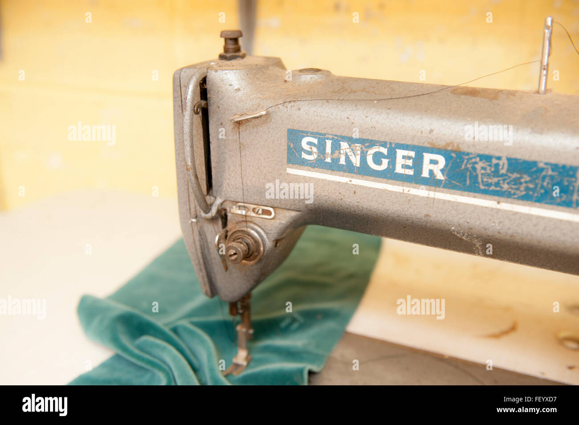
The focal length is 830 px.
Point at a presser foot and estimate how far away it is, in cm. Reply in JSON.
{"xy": [241, 334], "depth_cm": 61.6}
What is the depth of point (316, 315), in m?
0.679
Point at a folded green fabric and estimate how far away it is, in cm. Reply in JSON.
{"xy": [212, 325], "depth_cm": 65.6}
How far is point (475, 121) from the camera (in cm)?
47.2
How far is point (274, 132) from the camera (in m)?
0.519
